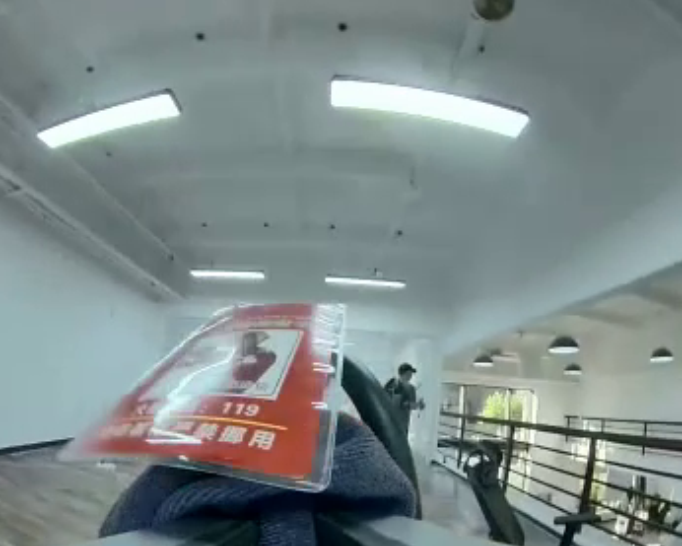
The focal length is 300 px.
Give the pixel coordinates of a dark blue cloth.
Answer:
[271, 529]

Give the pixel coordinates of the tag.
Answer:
[227, 381]

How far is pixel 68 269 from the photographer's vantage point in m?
3.310

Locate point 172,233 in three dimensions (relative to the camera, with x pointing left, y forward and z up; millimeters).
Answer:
(2968, 4969, 837)

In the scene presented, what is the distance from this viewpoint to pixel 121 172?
3.509 m

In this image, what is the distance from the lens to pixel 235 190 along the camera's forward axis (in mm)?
4151

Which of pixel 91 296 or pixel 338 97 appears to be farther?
pixel 91 296

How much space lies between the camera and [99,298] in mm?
3945

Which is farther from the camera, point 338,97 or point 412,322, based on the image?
point 412,322

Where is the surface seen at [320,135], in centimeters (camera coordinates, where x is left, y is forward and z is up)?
(19.6, 336.8, 154.4)

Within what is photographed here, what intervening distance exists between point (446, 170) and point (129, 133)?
372.0 cm

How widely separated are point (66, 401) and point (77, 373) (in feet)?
1.555

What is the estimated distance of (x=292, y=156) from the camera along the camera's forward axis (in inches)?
144.40

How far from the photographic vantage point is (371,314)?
5836 mm

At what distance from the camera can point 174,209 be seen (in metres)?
4.395

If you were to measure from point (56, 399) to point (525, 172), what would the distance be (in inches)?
271.32

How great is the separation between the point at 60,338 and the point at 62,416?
1209 millimetres

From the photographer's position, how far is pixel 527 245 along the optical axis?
3603 mm

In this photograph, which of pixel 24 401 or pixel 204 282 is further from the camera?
pixel 204 282
